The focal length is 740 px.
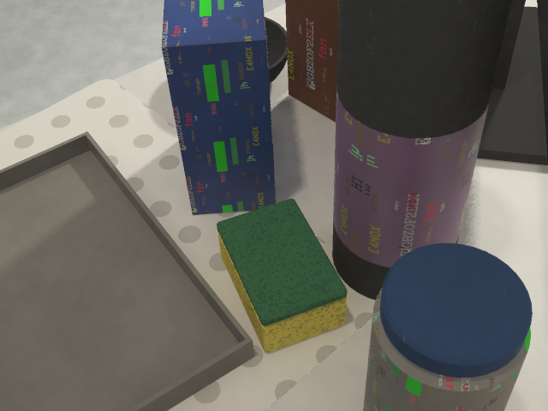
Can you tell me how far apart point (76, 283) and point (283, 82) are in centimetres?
27.5

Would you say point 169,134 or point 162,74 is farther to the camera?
point 162,74

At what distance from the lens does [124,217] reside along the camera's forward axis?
57.6 centimetres

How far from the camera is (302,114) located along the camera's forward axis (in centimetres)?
65.5

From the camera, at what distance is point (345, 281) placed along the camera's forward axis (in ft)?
1.73

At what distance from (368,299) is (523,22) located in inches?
14.19

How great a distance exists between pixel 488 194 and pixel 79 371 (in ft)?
1.09

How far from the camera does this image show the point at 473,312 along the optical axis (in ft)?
1.14

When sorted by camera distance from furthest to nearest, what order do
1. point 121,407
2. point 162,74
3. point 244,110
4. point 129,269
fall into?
1. point 162,74
2. point 129,269
3. point 244,110
4. point 121,407

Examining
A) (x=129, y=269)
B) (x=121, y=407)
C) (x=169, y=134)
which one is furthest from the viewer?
(x=169, y=134)

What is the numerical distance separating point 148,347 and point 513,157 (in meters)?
0.33

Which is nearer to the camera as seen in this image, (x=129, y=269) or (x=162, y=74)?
(x=129, y=269)

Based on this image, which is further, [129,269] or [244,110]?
[129,269]

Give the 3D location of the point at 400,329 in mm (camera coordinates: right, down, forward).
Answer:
(58, 57, 342)

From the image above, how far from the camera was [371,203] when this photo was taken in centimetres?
44.9

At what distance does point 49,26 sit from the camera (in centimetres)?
226.2

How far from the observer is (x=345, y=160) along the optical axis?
0.45m

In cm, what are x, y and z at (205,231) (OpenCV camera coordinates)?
(-5.2, 2.0, 56.7)

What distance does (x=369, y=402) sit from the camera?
1.352 ft

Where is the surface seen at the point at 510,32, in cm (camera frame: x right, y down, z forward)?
(19.5, -14.3, 60.8)

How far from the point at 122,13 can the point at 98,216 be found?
1.85 m

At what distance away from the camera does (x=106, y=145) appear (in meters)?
0.64

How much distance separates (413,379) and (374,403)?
0.198 ft
